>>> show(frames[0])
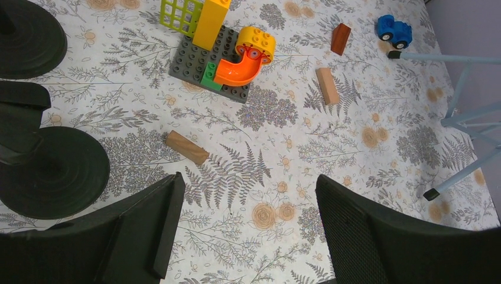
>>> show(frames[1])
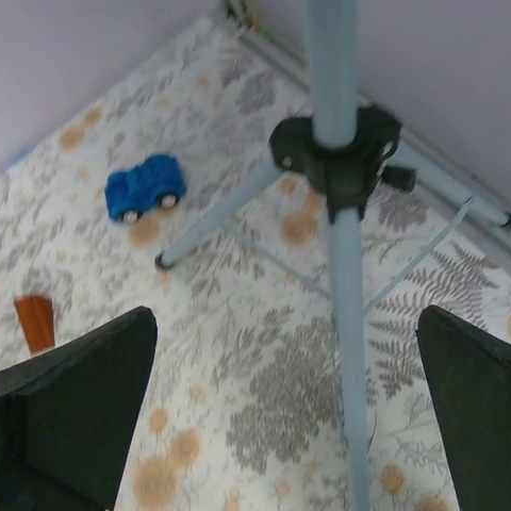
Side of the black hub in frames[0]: left.
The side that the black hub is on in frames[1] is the right.
